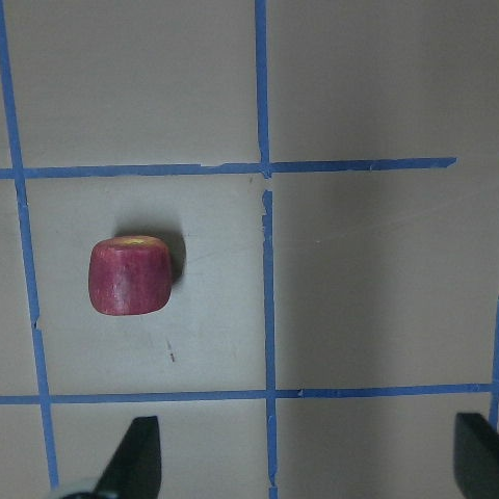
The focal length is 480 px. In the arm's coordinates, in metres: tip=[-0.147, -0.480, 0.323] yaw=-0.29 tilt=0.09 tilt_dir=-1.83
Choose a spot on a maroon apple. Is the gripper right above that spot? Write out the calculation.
Maroon apple: at (131, 265)
Where the gripper would land: (278, 245)
Gap right in the image ≈ -0.131 m
Gap up in the image ≈ -0.006 m
Image right, in the arm's axes = (cos(yaw), sin(yaw)) = (cos(-0.29), sin(-0.29)) = (0.958, -0.286)
Image up, in the arm's axes = (-sin(yaw), cos(yaw)) = (0.286, 0.958)
Move = gap right * image right + gap up * image up = -0.131 * (0.958, -0.286) + (-0.006) * (0.286, 0.958) = (-0.127, 0.032) m
New position = tip + move = (-0.147, -0.480) + (-0.127, 0.032) = (-0.274, -0.448) m
Length of the move = sqrt((-0.127)^2 + 0.032^2) = 0.131 m
Lined up (within 0.02 m)? 0.131 >= 0.02, so no
